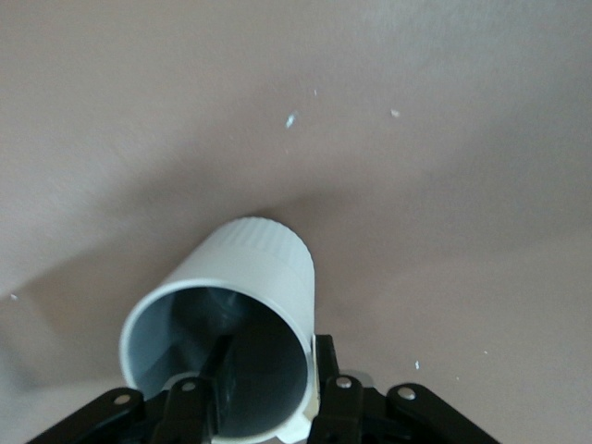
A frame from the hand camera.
i need the depth for the point at (x=108, y=217) -> 0.232 m
Tell me the distance from the viewpoint to the point at (x=268, y=122). -> 0.206 m
How far from the camera would you say the point at (x=271, y=19) is? -> 0.189 m
How far does the camera sit from the point at (x=437, y=132)? -> 0.200 m
Give the 3D distance separating the point at (x=437, y=132) and the point at (x=353, y=400). -> 0.153 m
depth check: the point at (x=301, y=192) vs the point at (x=353, y=400), which is farther -> the point at (x=301, y=192)
Estimate how far from the lens the point at (x=290, y=51) is. -> 0.193 m
